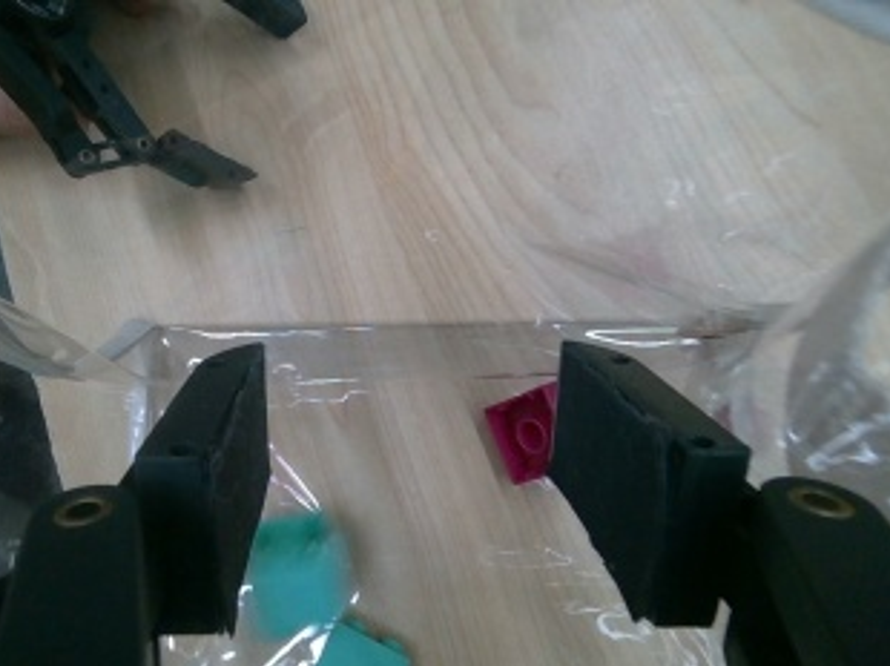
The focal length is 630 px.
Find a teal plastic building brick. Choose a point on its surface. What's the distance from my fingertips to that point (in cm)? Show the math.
Where the fingertips would meet: at (410, 381), depth ≈ 11.2 cm
Teal plastic building brick: at (363, 653), depth ≈ 23.0 cm
Ahead = object depth - fingertip depth = 23.0 - 11.2 = 11.8 cm
Right of the fingertips ≈ -0.8 cm
Down from the fingertips ≈ 10.7 cm
Straight-line distance = sqrt(ahead^2 + right^2 + down^2) = sqrt(11.8^2 + (-0.8)^2 + 10.7^2) = 15.9 cm
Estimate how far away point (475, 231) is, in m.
0.265
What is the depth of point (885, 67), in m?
0.257
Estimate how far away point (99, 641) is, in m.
0.052
